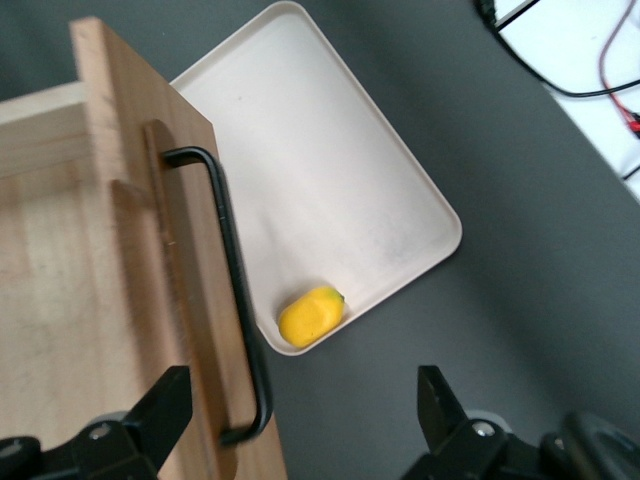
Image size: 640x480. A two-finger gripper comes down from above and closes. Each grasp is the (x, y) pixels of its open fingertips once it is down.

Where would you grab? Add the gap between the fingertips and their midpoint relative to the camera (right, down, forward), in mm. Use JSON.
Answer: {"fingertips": [[297, 289], [331, 339]], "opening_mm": 71, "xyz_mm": [-12, 88, 459]}

